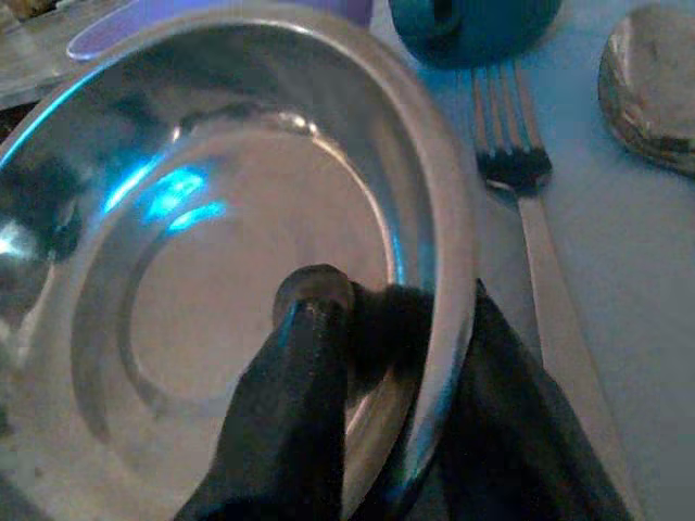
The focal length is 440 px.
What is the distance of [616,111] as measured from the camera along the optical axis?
12.4 centimetres

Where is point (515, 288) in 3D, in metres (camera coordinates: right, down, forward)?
(0.037, 0.008, 0.096)

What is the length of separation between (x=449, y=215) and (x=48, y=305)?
0.477 ft

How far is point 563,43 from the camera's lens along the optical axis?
16.8 centimetres

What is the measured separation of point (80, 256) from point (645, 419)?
17.2 cm

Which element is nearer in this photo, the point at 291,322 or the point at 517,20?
the point at 291,322

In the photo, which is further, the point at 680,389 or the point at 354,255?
the point at 354,255

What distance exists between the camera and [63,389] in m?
0.141

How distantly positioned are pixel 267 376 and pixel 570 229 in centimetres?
8.3

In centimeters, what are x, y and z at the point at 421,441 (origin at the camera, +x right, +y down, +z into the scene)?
(1.1, 2.8, 6.6)

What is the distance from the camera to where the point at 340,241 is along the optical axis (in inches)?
4.73

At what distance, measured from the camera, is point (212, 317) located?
0.427 ft

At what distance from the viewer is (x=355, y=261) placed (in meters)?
0.114

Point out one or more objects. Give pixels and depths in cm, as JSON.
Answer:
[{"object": "fork", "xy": [531, 207], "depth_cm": 11.5}, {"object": "plate", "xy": [197, 272], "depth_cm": 13.9}]

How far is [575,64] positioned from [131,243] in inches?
6.72

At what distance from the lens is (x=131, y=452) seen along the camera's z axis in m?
0.125

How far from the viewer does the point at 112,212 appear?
0.161 metres

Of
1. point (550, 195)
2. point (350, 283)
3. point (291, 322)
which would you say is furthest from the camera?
point (550, 195)
